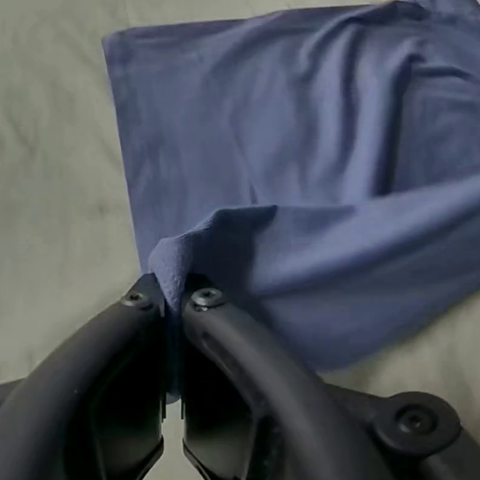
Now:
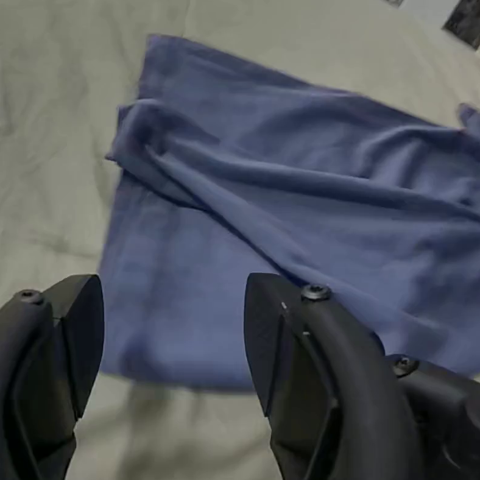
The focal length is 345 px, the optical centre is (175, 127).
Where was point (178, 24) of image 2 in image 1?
[122, 18]
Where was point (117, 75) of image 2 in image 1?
[91, 79]
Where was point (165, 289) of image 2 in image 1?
[183, 205]
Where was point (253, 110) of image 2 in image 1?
[204, 59]
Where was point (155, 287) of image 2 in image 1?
[175, 206]
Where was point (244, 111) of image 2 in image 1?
[197, 63]
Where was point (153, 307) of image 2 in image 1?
[179, 219]
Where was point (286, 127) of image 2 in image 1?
[234, 61]
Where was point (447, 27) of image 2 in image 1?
out of view
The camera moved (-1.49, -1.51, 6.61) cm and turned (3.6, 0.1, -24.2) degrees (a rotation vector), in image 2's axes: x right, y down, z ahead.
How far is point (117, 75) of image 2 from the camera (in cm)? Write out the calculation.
In image 1: (91, 79)
Lens distortion: small
Corrected for the turn = (91, 79) rotated by (-3.6, -0.1, 24.2) degrees = (114, 70)
Parallax in y = 70 - 75 = -5 px, too small to triangulate
Estimated depth ≈ 26.6 cm
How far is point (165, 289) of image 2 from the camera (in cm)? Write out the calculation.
In image 1: (183, 205)
Lens distortion: too large to triangulate
Estimated depth ≈ 15.4 cm
